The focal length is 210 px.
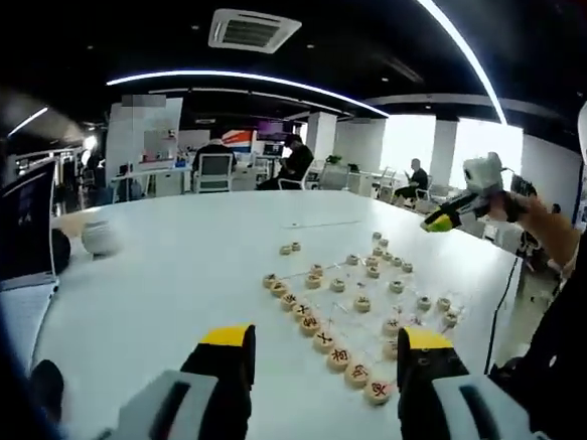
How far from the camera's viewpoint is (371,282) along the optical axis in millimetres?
358

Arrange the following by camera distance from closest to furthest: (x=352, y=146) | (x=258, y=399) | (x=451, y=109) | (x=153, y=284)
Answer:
(x=258, y=399)
(x=153, y=284)
(x=451, y=109)
(x=352, y=146)

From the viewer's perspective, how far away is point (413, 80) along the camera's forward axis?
2826 mm

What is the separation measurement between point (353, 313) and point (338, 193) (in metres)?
1.019

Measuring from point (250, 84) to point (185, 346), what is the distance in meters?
5.160

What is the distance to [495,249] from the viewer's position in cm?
54.0

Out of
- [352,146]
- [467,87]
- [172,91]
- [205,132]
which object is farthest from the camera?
[352,146]

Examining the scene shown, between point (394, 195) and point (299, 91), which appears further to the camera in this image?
point (299, 91)

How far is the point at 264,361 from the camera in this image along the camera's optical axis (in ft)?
0.632

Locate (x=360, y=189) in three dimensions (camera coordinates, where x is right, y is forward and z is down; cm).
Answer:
(132.3, 403.3, -60.8)

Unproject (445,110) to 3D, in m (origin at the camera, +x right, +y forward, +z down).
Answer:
(3.206, 3.308, -2.506)

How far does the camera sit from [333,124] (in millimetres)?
6060

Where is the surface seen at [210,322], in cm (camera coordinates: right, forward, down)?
(-11.3, 24.2, 13.2)

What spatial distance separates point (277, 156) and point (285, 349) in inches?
123.47

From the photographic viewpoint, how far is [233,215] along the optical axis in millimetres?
688

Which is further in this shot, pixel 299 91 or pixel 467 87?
pixel 299 91

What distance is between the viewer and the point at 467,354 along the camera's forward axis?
0.544ft

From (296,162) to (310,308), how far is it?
2.429 meters

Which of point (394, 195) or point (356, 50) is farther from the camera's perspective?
point (394, 195)

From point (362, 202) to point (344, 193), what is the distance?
22.3cm

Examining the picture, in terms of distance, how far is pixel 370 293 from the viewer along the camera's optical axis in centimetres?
32.3

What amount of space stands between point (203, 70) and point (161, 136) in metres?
1.374

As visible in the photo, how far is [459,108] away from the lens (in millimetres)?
2955
